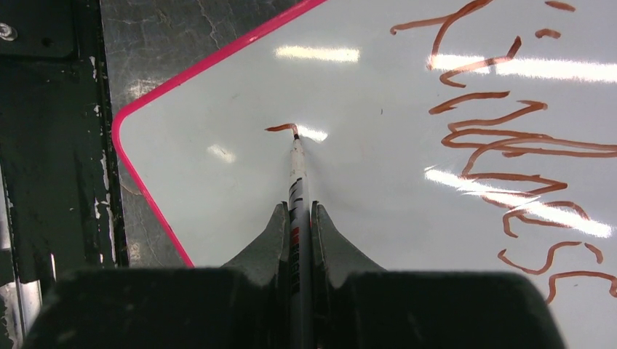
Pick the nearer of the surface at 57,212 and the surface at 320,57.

surface at 320,57

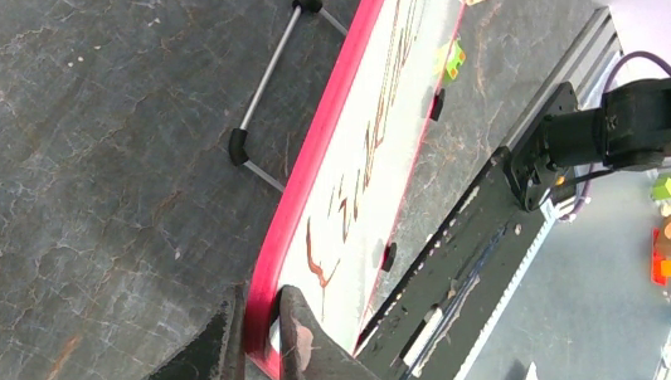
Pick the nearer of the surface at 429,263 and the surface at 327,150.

surface at 327,150

